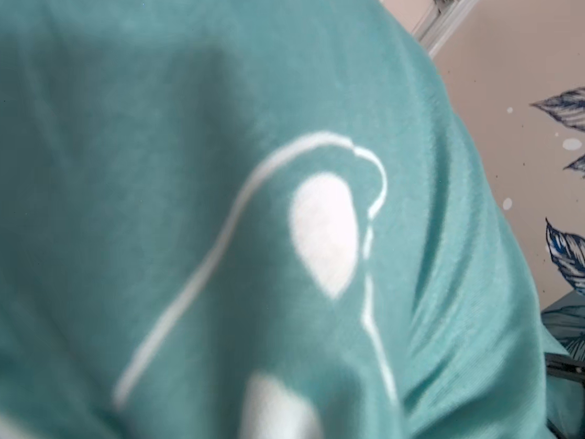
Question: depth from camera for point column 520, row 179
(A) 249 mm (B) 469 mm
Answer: B

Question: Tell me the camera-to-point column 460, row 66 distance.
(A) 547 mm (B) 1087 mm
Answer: A

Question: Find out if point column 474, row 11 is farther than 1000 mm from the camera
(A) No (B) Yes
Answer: A

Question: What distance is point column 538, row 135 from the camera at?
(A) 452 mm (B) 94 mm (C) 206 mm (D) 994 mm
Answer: A

